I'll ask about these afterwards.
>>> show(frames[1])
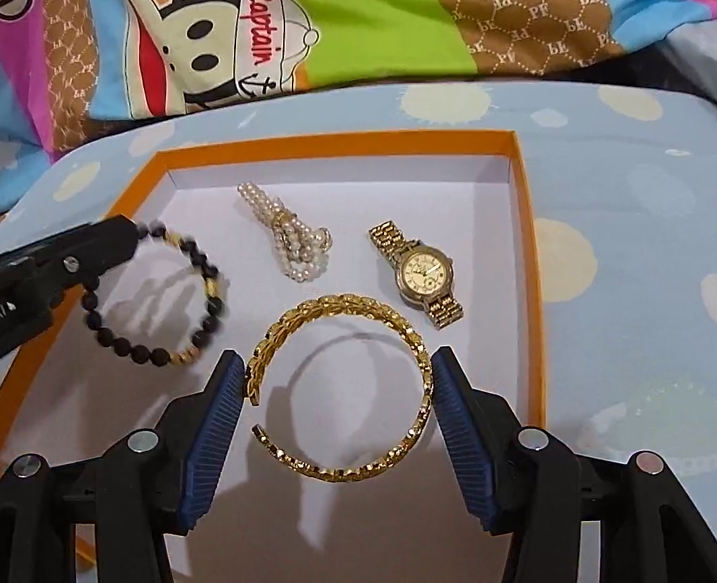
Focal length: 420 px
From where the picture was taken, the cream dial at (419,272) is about sixteen centimetres away.
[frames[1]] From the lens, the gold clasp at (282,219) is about nineteen centimetres away.
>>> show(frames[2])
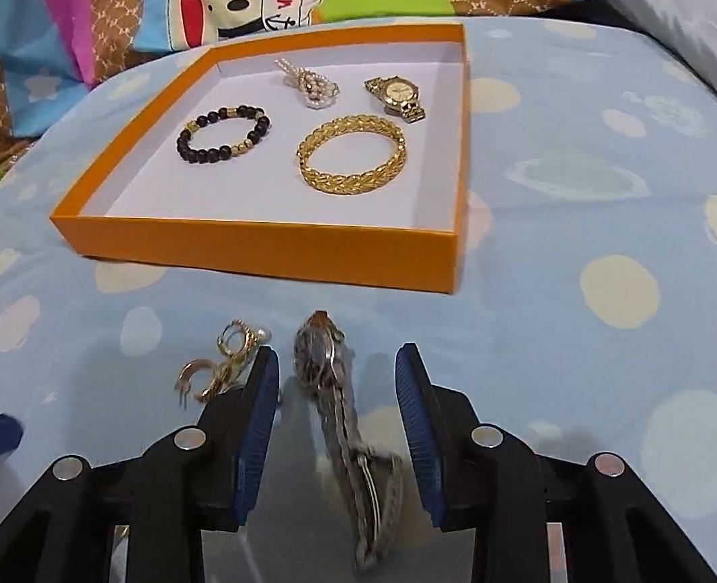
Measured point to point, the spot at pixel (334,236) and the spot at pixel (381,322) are four centimetres apart.
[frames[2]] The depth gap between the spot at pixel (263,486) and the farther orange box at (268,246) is three centimetres.
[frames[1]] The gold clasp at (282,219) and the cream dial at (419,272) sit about seven centimetres from each other.
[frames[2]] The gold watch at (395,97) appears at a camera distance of twenty-two centimetres.
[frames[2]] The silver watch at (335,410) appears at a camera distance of thirteen centimetres.
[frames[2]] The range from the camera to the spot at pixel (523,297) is fifteen centimetres.
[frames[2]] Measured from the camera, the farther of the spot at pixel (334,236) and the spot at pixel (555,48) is the spot at pixel (555,48).
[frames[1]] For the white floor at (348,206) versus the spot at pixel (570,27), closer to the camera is the white floor at (348,206).
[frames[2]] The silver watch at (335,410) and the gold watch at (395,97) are eighteen centimetres apart.
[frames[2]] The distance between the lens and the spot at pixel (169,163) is twenty-four centimetres.
